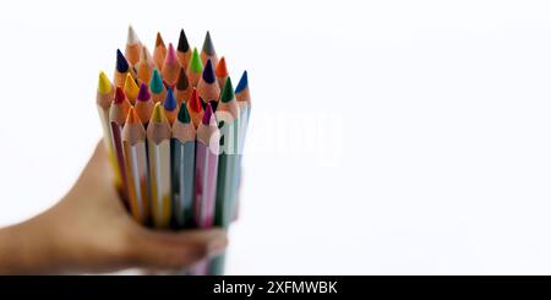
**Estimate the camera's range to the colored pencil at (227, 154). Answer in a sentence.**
It's roughly 33 cm from the lens.

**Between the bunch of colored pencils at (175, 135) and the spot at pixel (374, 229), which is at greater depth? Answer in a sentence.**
The more distant is the spot at pixel (374, 229).

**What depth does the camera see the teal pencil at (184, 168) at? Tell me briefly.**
Depth: 33 cm.

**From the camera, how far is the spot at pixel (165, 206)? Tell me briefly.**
Roughly 35 cm.

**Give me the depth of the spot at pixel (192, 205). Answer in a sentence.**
The spot at pixel (192, 205) sits about 35 cm away.

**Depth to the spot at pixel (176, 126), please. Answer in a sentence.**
Its depth is about 32 cm.

